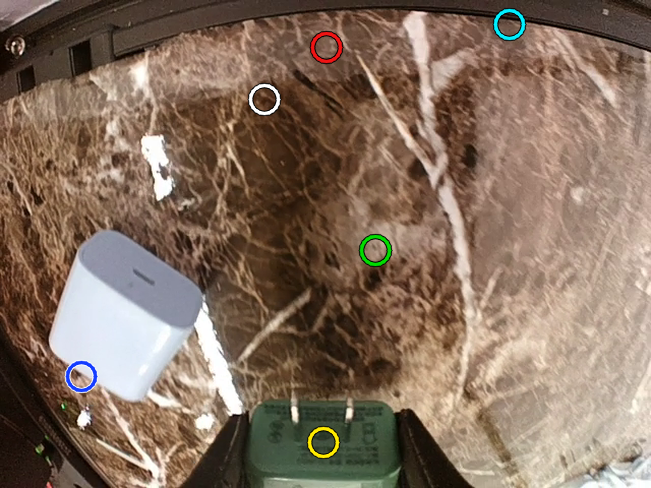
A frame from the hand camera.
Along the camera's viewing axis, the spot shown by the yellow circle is 8.1 cm out.
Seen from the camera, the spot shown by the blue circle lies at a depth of 12.8 cm.
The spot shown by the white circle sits 9.5 cm from the camera.
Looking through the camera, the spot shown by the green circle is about 11.5 cm away.
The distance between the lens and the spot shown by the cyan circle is 8.9 cm.
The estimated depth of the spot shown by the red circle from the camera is 9.0 cm.
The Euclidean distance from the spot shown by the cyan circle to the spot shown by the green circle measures 9.2 cm.
